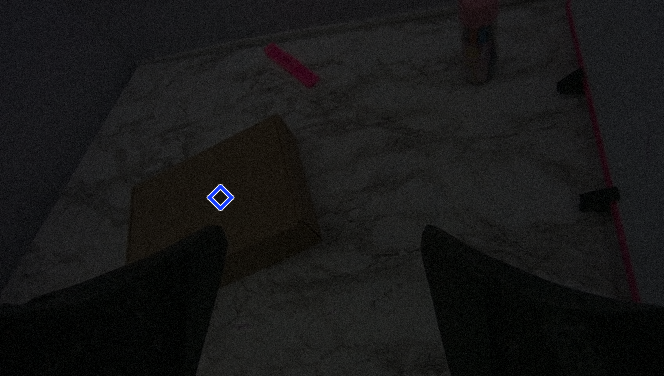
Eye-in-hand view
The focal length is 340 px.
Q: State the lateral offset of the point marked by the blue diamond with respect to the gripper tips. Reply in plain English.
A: My estimate is 14.4 centimetres left.
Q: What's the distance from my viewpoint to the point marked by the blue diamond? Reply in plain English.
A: Around 44.7 centimetres.
